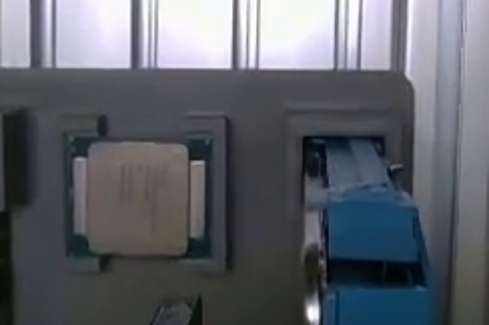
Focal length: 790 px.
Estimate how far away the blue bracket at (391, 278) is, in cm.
15.5
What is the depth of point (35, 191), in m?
0.301
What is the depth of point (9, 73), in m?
0.301
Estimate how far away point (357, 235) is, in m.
0.149
